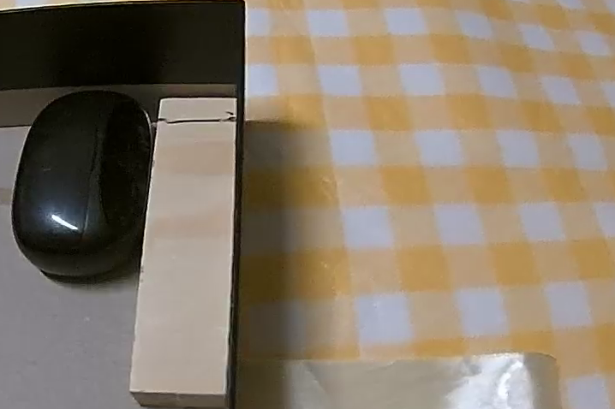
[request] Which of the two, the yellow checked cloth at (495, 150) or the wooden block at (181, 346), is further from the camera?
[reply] The yellow checked cloth
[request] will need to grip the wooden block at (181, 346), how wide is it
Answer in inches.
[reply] ~1.3 inches
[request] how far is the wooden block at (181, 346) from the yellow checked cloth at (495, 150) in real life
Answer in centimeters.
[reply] ~16.7 centimeters
